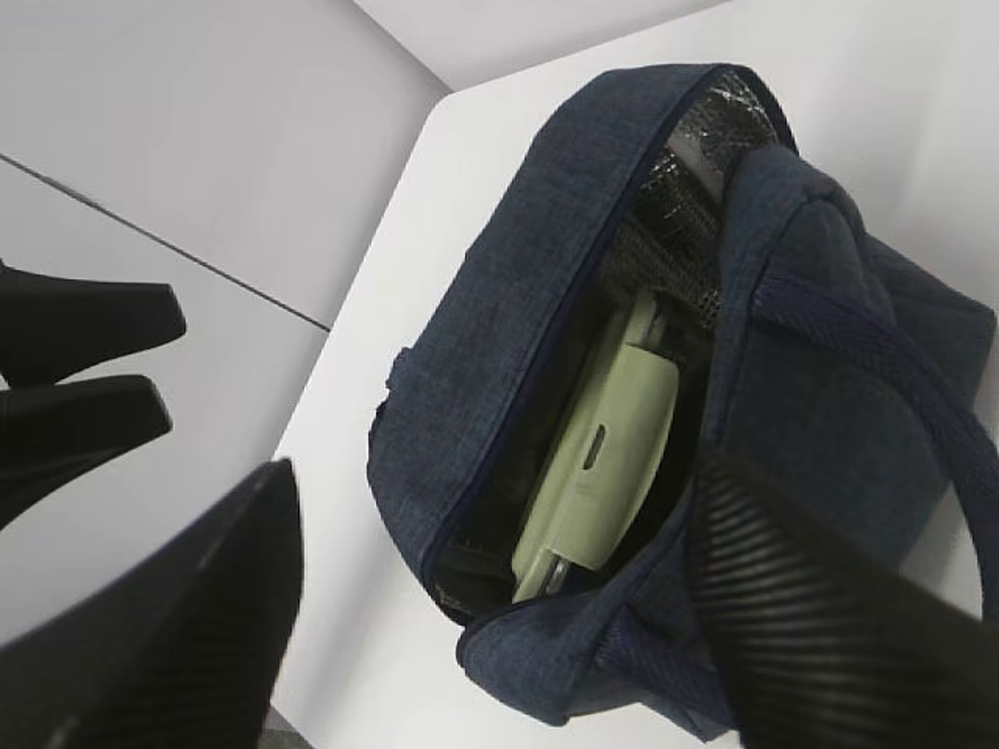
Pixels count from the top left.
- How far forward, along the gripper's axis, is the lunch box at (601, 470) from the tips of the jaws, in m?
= 0.150
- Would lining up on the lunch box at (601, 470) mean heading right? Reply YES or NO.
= YES
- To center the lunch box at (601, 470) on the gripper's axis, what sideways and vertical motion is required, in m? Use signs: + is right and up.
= 0.044, -0.094
